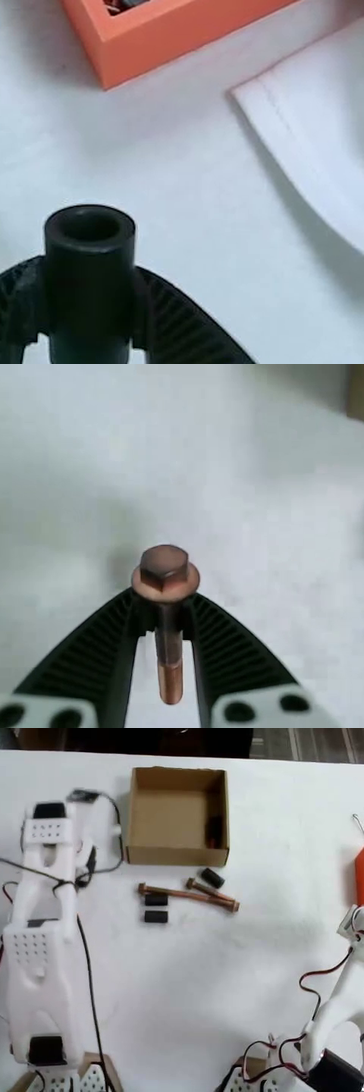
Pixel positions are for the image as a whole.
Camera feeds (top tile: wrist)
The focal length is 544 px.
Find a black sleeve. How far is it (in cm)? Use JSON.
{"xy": [91, 281], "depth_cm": 11.8}
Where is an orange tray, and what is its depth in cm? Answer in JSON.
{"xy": [192, 19], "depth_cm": 16.1}
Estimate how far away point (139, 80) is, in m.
0.194
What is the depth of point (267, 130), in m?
0.190
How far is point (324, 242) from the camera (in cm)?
18.9
